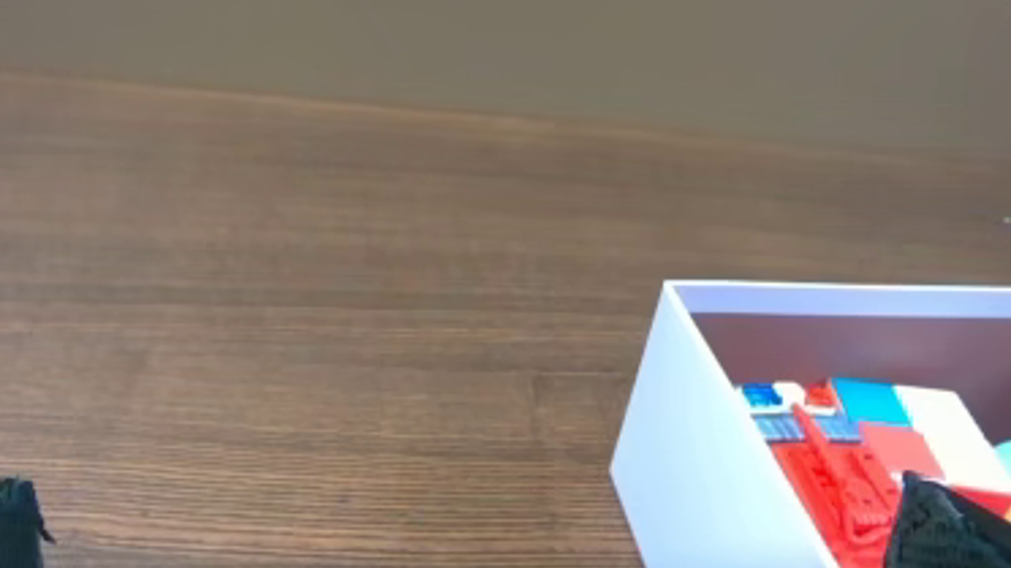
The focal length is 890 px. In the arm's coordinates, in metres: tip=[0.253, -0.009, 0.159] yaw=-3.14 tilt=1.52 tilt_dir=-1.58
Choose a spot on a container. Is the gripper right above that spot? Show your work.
Container: pixel (740, 512)
Where the gripper would land: below the image
Gap right in the image ≈ 0.090 m
Gap up in the image ≈ 0.105 m
Image right, in the arm's axes = (cos(yaw), sin(yaw)) = (cos(-3.14), sin(-3.14)) = (-1.000, -0.002)
Image up, in the arm's axes = (-sin(yaw), cos(yaw)) = (0.002, -1.000)
Move = gap right × image right + gap up × image up = 0.090 × (-1.000, -0.002) + 0.105 × (0.002, -1.000) = (-0.090, -0.105) m
Target = tip + move = (0.253, -0.009) + (-0.090, -0.105) = (0.163, -0.114) m
Length of the move = √((-0.090)² + (-0.105)²) = 0.138 m
Lined up (within 0.02 m)? 0.138 ≥ 0.02, so no
